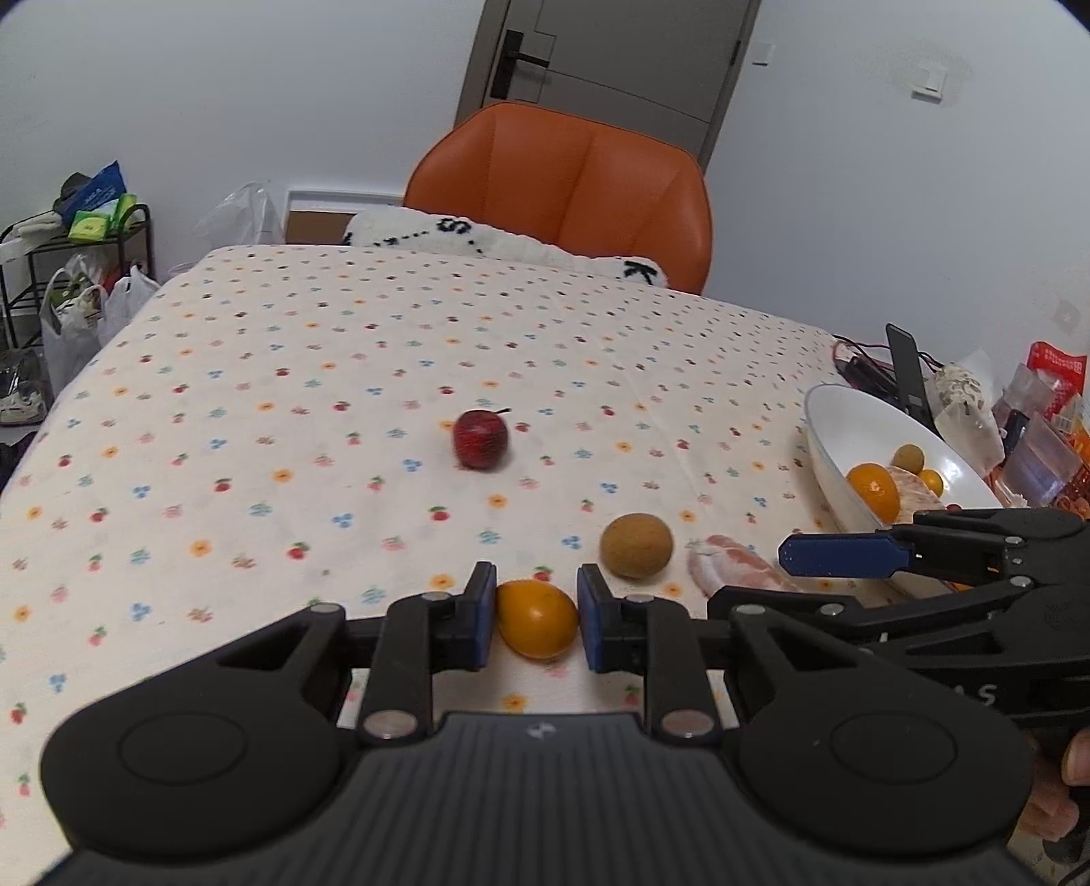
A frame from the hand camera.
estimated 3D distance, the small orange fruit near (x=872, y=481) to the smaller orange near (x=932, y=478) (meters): 0.115
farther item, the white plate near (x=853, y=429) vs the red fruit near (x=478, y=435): white plate
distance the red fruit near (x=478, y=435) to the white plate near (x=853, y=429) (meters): 0.269
